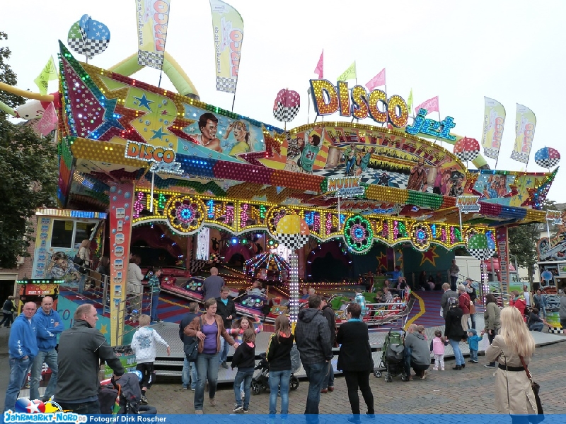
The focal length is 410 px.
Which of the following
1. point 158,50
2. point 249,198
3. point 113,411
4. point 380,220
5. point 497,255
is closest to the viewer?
point 113,411

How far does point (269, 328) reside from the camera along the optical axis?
1235cm

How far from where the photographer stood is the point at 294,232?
11.1m

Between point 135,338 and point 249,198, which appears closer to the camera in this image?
point 135,338

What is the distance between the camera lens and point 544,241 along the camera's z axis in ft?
70.8

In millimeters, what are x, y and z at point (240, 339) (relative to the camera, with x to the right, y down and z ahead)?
(-773, 2308, 7488)

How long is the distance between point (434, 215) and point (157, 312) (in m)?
10.6

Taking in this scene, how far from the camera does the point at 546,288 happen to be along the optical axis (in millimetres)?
18547

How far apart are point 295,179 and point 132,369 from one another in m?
6.88

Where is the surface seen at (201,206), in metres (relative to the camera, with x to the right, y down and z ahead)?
(-2.16, -0.14, 10.95)

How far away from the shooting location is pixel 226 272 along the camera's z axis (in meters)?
18.8

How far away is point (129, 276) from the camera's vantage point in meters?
9.75

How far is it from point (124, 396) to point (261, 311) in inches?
342

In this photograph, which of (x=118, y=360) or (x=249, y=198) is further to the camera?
(x=249, y=198)

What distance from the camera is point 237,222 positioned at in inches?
454

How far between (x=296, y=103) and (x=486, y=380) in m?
8.65

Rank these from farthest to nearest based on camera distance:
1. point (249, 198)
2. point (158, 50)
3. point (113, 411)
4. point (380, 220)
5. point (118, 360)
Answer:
point (380, 220) > point (249, 198) > point (158, 50) > point (113, 411) > point (118, 360)

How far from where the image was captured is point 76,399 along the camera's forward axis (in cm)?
350

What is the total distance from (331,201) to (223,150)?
13.5ft

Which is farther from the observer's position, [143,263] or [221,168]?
[143,263]

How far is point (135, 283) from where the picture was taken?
9812 mm

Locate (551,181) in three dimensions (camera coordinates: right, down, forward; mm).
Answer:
(11207, -1285, 17297)

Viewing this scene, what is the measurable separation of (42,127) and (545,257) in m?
22.8
